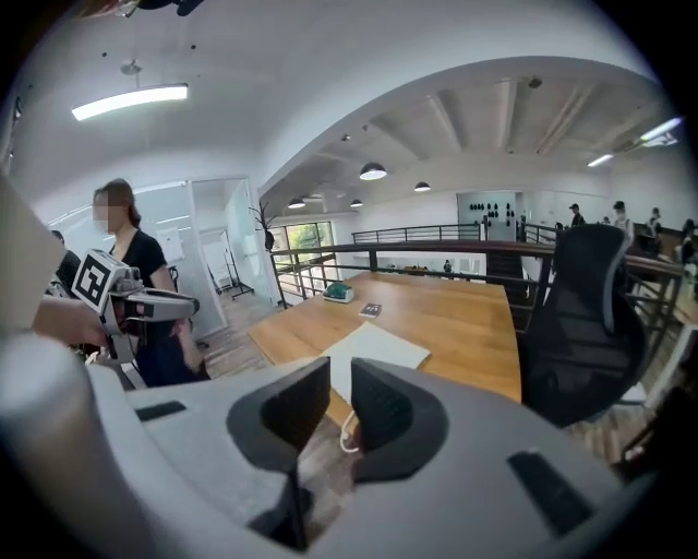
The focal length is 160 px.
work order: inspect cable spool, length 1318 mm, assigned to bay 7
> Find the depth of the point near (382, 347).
0.48 metres
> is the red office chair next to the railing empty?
the office chair by the railing is black, not red, and nobody is sitting in it.
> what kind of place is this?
an office on an upper level
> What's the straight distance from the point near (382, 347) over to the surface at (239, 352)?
1.91 metres
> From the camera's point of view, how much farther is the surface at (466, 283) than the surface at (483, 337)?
0.41 metres
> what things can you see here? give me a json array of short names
["desk", "office chair", "white sheet", "green item", "railing", "pendant lamps", "ceiling lights", "people", "window", "gripper"]
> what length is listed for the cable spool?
1318 mm
